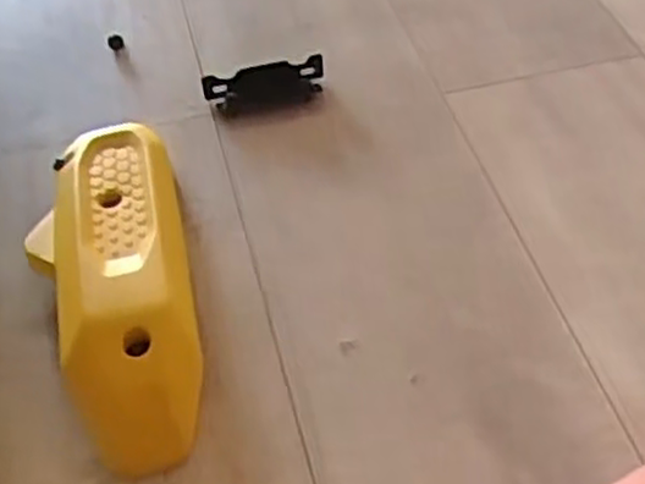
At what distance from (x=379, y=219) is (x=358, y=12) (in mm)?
285

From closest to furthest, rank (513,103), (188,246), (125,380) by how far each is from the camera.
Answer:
(125,380), (188,246), (513,103)

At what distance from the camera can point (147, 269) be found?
1.970 feet

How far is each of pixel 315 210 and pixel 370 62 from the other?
0.636 ft

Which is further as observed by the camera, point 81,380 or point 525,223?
point 525,223

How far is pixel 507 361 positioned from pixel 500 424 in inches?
2.01

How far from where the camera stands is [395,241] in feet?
2.186

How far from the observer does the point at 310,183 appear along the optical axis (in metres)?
0.703

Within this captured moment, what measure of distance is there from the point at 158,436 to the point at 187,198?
217 millimetres

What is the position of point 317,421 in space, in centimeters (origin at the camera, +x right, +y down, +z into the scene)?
(-0.4, 11.8, 57.7)

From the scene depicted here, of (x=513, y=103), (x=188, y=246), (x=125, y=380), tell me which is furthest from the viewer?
(x=513, y=103)

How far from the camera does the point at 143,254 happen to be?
0.608m

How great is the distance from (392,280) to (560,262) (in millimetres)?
130

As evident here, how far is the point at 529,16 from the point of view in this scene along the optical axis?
833 millimetres

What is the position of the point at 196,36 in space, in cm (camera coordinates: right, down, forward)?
(-12.1, -19.7, 84.2)

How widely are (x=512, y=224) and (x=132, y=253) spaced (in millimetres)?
289

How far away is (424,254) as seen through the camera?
66.0cm

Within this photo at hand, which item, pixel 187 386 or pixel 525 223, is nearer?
pixel 187 386

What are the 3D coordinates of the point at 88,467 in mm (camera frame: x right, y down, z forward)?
(-147, 142, 556)

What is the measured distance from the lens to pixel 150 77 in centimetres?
80.8

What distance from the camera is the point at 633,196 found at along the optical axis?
70.2 centimetres

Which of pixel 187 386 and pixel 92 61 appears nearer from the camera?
pixel 187 386

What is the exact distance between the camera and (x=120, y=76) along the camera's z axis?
2.637 feet
